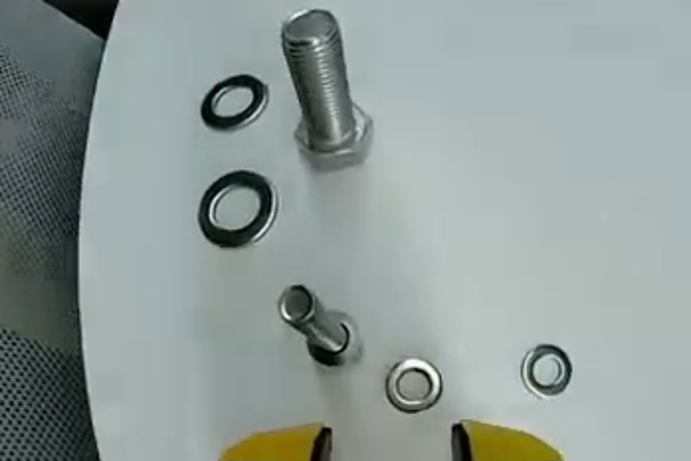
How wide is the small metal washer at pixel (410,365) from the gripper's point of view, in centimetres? 1.9 centimetres
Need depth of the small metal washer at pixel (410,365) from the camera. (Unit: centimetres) 14.2 centimetres
